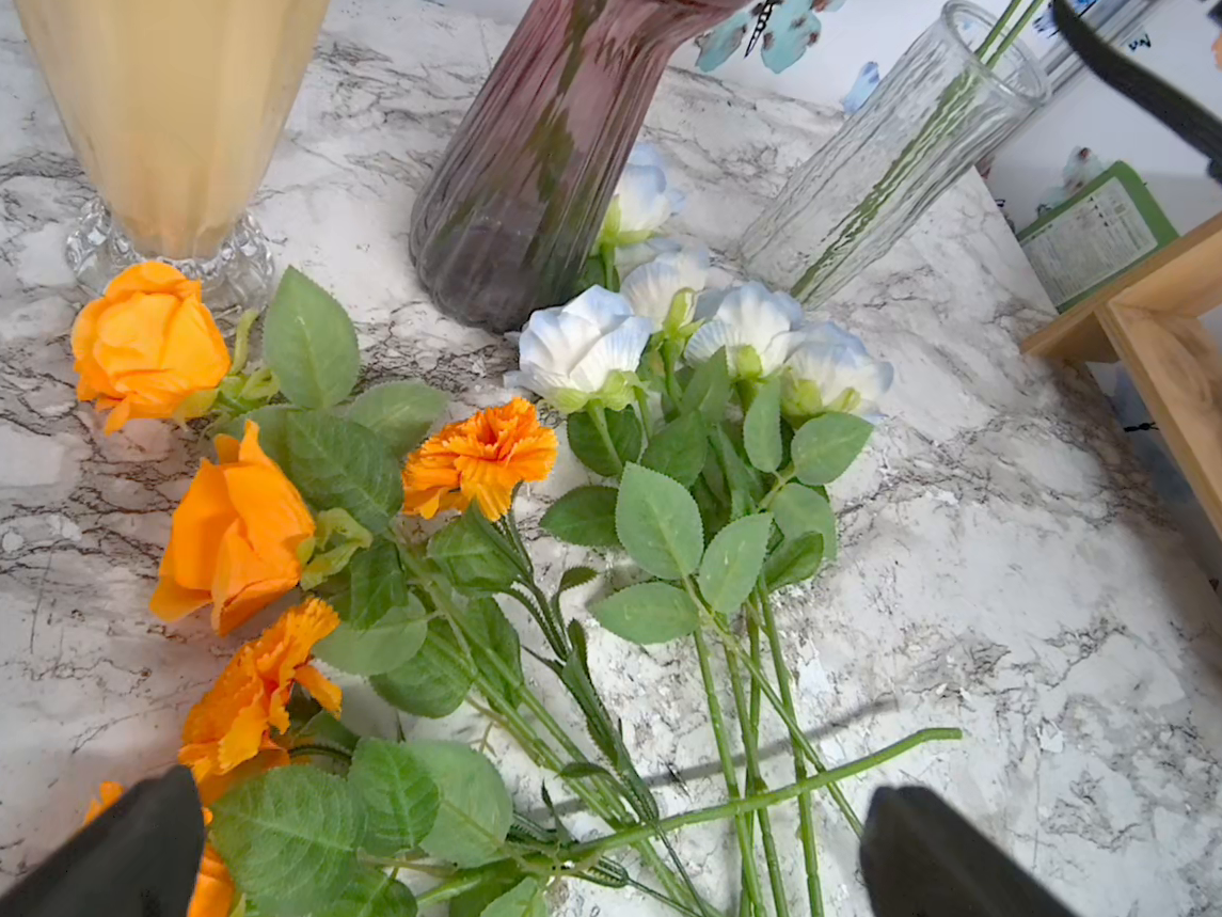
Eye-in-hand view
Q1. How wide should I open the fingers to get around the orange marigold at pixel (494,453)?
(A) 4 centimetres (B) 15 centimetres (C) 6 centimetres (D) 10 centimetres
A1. A

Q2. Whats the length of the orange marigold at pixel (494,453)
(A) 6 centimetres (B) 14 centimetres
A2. A

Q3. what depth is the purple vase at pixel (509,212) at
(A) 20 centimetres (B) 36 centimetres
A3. B

